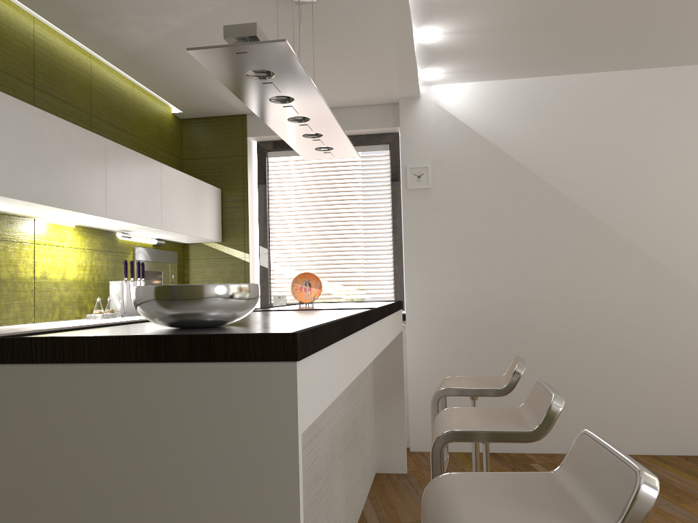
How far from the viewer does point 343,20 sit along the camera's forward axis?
326cm

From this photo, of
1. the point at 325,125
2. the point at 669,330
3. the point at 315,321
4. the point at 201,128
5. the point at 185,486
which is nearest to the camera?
the point at 185,486

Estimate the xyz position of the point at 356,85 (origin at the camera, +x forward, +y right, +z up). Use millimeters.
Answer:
(4298, 56, 1253)

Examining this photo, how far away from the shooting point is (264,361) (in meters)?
1.15

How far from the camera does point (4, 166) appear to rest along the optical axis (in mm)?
2476

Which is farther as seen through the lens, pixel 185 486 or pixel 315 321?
pixel 315 321

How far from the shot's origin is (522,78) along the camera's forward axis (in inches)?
177

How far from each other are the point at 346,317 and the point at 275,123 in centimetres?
133

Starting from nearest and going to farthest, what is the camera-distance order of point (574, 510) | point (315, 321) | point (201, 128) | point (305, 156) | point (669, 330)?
point (574, 510) < point (315, 321) < point (305, 156) < point (669, 330) < point (201, 128)

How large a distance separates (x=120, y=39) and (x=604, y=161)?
333 centimetres

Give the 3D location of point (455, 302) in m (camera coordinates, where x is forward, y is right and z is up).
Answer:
(4.49, 0.79, -0.31)

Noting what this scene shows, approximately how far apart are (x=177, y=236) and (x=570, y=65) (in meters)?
3.04

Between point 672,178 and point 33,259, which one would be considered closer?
point 33,259

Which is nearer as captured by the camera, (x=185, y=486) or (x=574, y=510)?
(x=185, y=486)

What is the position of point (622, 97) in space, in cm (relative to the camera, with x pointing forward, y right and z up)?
(437, 198, 119)

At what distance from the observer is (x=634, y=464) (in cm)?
118

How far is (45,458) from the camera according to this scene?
1209mm

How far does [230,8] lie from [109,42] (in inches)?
33.6

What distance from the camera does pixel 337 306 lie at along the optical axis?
3.23 metres

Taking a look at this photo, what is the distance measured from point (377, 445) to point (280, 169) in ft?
7.79

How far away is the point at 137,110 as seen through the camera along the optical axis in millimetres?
4270

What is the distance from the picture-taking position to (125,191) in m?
3.42

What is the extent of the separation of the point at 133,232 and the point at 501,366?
2745 millimetres
